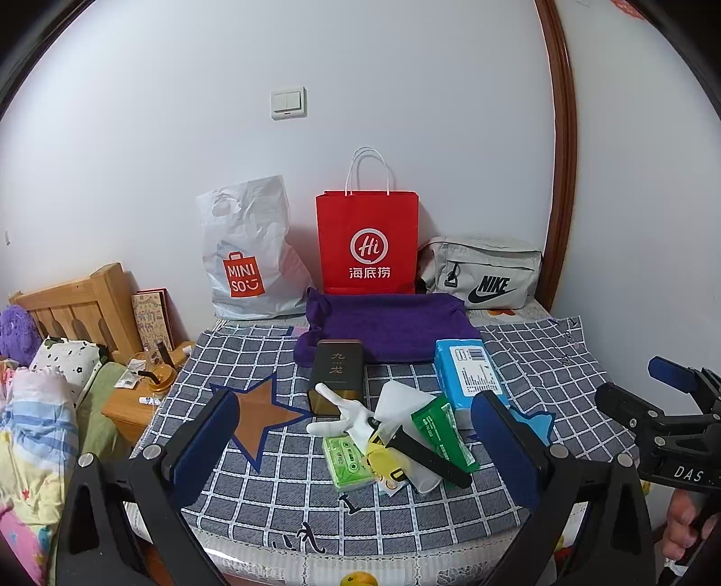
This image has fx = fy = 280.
distance from the checked cloth near (280, 492) to the folded purple towel near (388, 327): 40.7 cm
distance from the white hand-shaped toy near (343, 417) to the dark tin near (338, 372): 7.1 cm
distance from the spot at (545, 261) to the red paper bag near (367, 244): 62.2 cm
distance from the white MINISO bag near (248, 253) to the green tissue pack near (347, 462): 43.1 cm
distance from the spot at (437, 518) to the brown star near (257, 413): 30.7 cm
distance from the spot at (558, 403) to the spot at (548, 276): 54.7 cm
